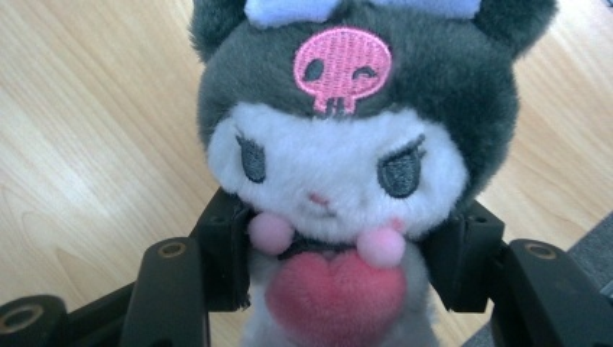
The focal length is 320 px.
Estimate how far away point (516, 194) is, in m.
0.270
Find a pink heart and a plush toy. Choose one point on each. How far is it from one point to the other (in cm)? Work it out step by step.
Pink heart: at (334, 298), depth ~ 6.8 cm
Plush toy: at (359, 104), depth ~ 6.5 cm
Difference in the image plane ~ 4.2 cm
Depth difference = 6.8 - 6.5 = 0.3 cm
Straight-line distance = sqrt(difference in the image plane**2 + depth difference**2) = sqrt(4.2**2 + 0.3**2) = 4.2 cm
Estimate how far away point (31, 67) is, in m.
0.269
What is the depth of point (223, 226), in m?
0.071
